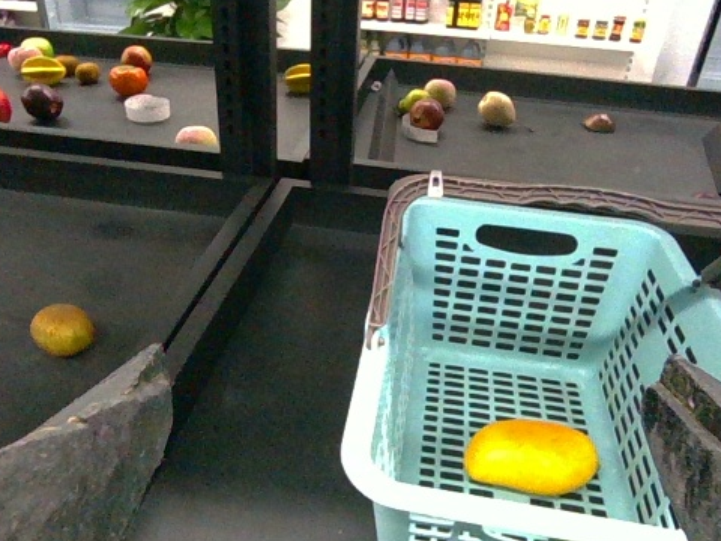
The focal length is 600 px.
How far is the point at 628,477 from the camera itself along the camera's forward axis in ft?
1.86

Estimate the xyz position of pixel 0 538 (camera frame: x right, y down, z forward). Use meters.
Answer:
(-0.040, 0.030, 0.068)

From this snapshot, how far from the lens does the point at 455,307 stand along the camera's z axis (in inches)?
27.33

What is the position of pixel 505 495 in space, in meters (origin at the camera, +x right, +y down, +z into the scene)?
(0.130, 0.200, 0.544)

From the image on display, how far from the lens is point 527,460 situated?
0.53 m

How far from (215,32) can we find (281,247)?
32.6 cm

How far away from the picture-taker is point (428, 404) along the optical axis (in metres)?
0.64

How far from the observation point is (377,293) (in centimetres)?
43.4

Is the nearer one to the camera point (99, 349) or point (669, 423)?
point (669, 423)

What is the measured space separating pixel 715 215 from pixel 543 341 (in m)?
0.30

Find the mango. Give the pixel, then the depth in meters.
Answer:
(530,459), 0.527 meters

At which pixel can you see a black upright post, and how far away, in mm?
(242,26), 852 mm

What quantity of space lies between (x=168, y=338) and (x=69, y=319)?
0.471 ft

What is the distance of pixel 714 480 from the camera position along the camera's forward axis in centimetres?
8.5

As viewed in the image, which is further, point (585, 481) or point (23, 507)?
point (585, 481)

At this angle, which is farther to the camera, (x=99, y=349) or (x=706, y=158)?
(x=706, y=158)

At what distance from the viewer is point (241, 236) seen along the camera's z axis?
82.7 cm

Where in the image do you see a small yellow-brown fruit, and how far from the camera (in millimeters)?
(60, 329), 678 millimeters

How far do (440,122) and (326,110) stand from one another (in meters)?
0.49

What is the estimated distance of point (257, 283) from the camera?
81.3 cm
